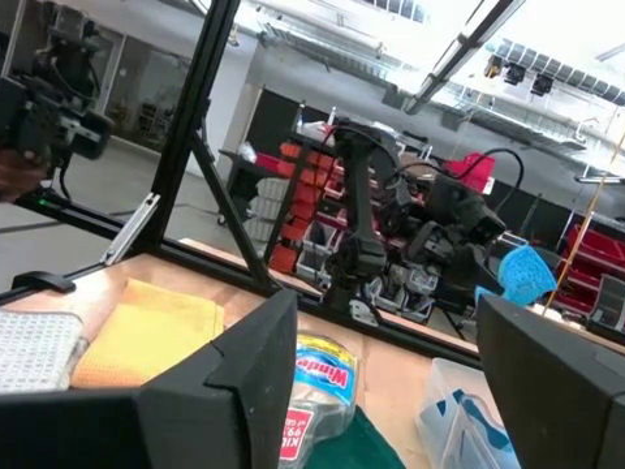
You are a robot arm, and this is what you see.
What depth would a depth sensor at the camera report for the spot at (405, 344)?
=> 77.0 cm
In terms of distance from the camera, by what margin does the spot at (599, 246) exceed the spot at (512, 285)?
=> 298.4 cm
Is the distance from the camera to the spot at (367, 112) smaller than the distance from the camera to the spot at (159, 235)?
=> No
How far is the spot at (405, 344) located from the spot at (512, 285)?
=> 32.7 cm
Depth reading at the spot at (136, 361)?
=> 41.7 cm
camera to the spot at (222, 190) distance pls
=> 76.0 cm
